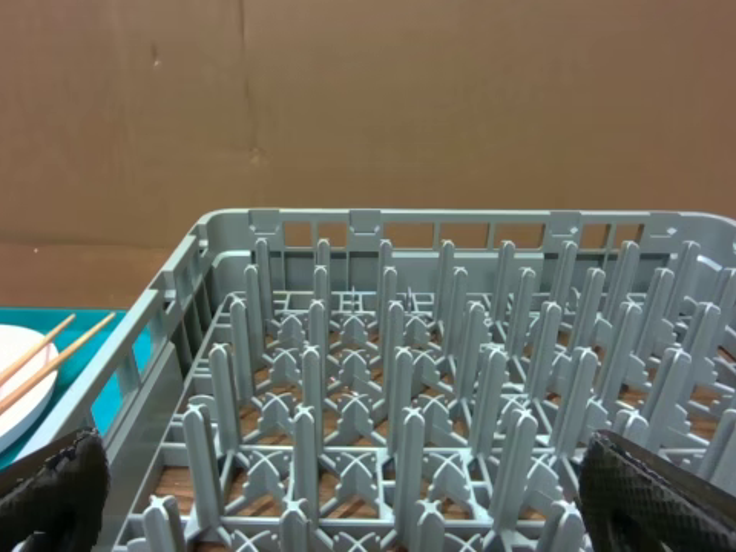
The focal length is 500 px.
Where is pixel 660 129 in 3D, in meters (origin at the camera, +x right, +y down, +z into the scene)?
(0.324, -0.163, 0.567)

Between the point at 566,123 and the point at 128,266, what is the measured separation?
53.3 centimetres

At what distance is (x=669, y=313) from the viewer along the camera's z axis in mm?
478

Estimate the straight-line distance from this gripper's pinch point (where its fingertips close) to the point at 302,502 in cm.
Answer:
17.9

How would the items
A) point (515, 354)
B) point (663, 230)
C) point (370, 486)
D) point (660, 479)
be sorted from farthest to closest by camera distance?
point (663, 230), point (515, 354), point (370, 486), point (660, 479)

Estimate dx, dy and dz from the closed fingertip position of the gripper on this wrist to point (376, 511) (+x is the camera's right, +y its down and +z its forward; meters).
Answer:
(0.010, 0.099, 0.187)

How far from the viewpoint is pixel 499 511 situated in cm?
26.2

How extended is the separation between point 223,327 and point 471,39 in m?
0.39

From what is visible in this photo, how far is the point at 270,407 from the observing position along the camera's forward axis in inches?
12.81

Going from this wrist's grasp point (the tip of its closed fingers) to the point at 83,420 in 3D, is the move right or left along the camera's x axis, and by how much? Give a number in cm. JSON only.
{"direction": "left", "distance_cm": 12.9}

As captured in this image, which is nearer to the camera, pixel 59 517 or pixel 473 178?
pixel 59 517

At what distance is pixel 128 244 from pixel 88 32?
25.0 cm

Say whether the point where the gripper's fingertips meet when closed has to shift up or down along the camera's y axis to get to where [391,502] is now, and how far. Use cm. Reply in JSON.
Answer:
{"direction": "down", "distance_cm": 9.6}

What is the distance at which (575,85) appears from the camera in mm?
546

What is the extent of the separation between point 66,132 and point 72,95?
0.04 metres

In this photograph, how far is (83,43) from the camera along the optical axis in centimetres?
52.7

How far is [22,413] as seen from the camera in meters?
0.31

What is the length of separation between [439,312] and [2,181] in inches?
22.21

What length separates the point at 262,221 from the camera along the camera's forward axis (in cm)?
46.5

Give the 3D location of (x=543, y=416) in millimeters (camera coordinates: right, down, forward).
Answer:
(119, 95, 344)

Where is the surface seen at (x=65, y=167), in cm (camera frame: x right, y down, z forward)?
(-37.3, -13.3, 58.9)

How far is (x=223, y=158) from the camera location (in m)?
0.58

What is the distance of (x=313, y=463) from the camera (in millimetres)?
244

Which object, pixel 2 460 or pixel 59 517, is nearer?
pixel 59 517

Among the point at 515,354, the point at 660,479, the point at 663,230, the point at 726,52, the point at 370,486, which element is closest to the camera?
the point at 660,479

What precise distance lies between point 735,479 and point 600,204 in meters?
0.39

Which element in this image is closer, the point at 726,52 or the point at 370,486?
the point at 370,486
